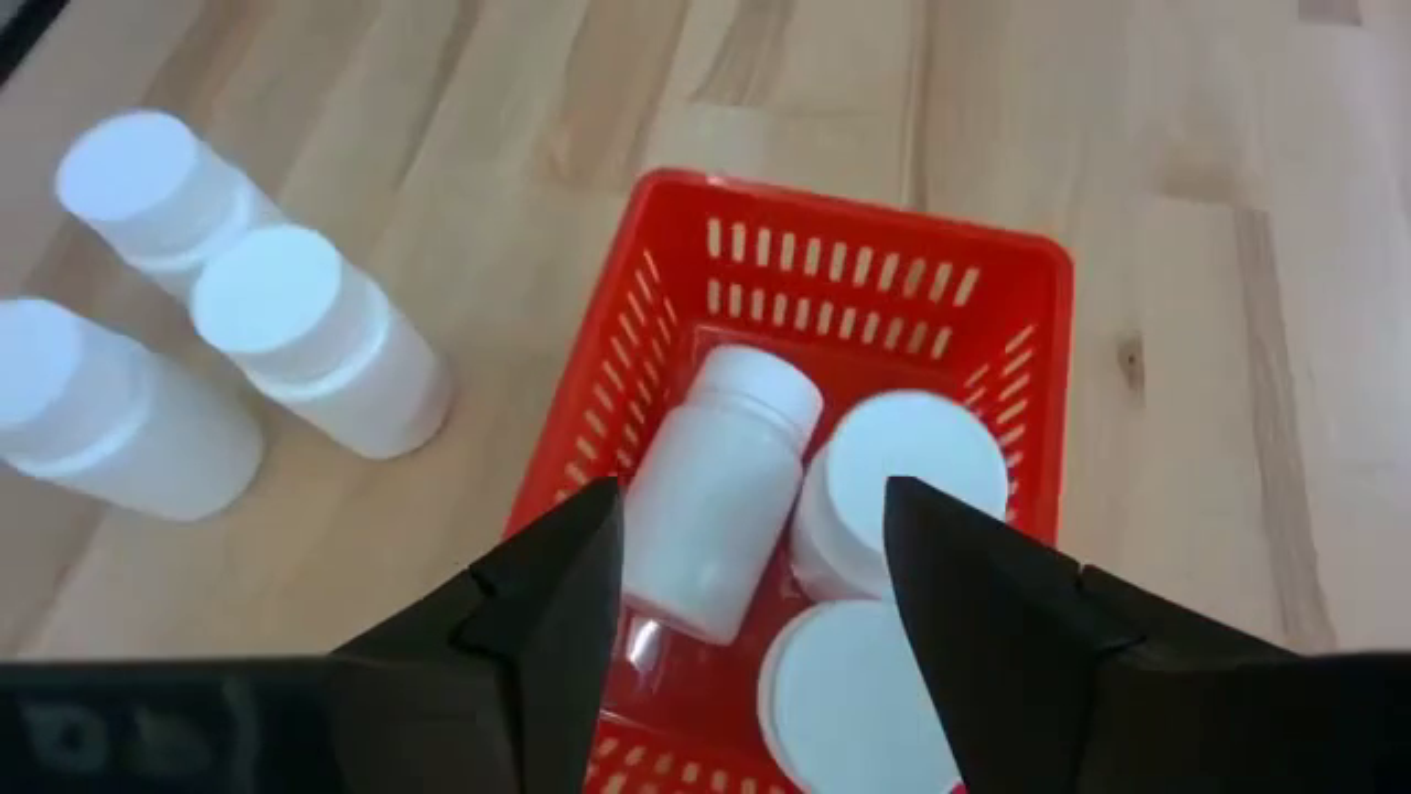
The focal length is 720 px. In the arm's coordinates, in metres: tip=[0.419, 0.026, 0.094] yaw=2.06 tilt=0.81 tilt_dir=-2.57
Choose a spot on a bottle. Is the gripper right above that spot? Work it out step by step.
Bottle: at (120, 428)
Where the gripper would land: (770, 614)
Gap right in the picture ≈ -0.160 m
Gap up in the picture ≈ 0.038 m
Picture right, in the arm's axes = (cos(yaw), sin(yaw)) = (cos(2.06), sin(2.06)) = (-0.470, 0.883)
Picture up, in the arm's axes = (-sin(yaw), cos(yaw)) = (-0.883, -0.470)
Move = gap right · picture right + gap up · picture up = -0.160 · (-0.470, 0.883) + 0.038 · (-0.883, -0.470) = (0.042, -0.159) m
New position = tip + move = (0.419, 0.026) + (0.042, -0.159) = (0.461, -0.133) m
Distance to move = √(0.042² + (-0.159)²) = 0.164 m
Lined up (within 0.02 m)? 0.164 ≥ 0.02, so no
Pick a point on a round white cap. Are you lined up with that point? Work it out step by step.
Round white cap: at (746, 373)
Where the gripper would land: (770, 614)
Gap right in the picture ≈ -0.004 m
Gap up in the picture ≈ 0.054 m
Picture right, in the arm's axes = (cos(yaw), sin(yaw)) = (cos(2.06), sin(2.06)) = (-0.470, 0.883)
Picture up, in the arm's axes = (-sin(yaw), cos(yaw)) = (-0.883, -0.470)
Move = gap right · picture right + gap up · picture up = -0.004 · (-0.470, 0.883) + 0.054 · (-0.883, -0.470) = (-0.046, -0.029) m
New position = tip + move = (0.419, 0.026) + (-0.046, -0.029) = (0.373, -0.003) m
Distance to move = √((-0.046)² + (-0.029)²) = 0.054 m
Lined up (within 0.02 m)? 0.054 ≥ 0.02, so no
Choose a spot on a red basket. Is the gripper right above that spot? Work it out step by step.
Red basket: at (898, 298)
Where the gripper would land: (770, 614)
Gap right in the picture ≈ 0.040 m
Gap up in the picture ≈ 0.083 m
Picture right, in the arm's axes = (cos(yaw), sin(yaw)) = (cos(2.06), sin(2.06)) = (-0.470, 0.883)
Picture up, in the arm's axes = (-sin(yaw), cos(yaw)) = (-0.883, -0.470)
Move = gap right · picture right + gap up · picture up = 0.040 · (-0.470, 0.883) + 0.083 · (-0.883, -0.470) = (-0.092, -0.004) m
New position = tip + move = (0.419, 0.026) + (-0.092, -0.004) = (0.327, 0.022) m
Distance to move = √((-0.092)² + (-0.004)²) = 0.092 m
Lined up (within 0.02 m)? 0.092 ≥ 0.02, so no
